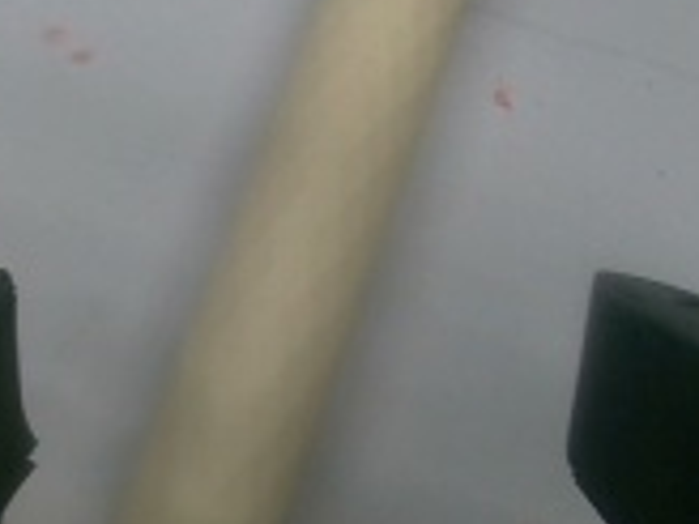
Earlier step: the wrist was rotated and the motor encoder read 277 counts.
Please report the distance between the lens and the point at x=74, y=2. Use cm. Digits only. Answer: 15.5
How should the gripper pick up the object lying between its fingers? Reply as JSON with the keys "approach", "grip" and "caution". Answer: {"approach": "turn the gripper so the fingers sit on either side of the object's long edges", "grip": "close evenly across its narrow width", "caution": "it may roll or pivot, so close slowly and check the hold before lifting"}
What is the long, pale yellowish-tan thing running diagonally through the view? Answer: It looks like a smooth, straight rod or stick, though it is too blurry to say exactly what it is.
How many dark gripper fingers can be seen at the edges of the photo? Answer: Two fingers
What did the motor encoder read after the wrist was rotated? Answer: 277 counts
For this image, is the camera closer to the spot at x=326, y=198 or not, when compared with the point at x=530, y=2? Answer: yes
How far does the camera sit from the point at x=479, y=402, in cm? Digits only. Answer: 14.1
